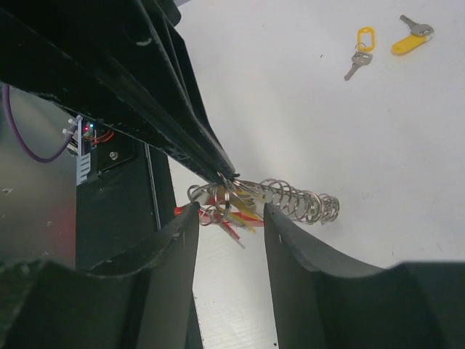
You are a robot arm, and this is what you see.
Would shoving the yellow tag located at 365,35 leftward bring it closer to the middle of the picture? yes
The solid-tag key located at 362,58 should sit in the middle of the final image. Adding canvas is not allowed, only trimming: which side, right or left? left
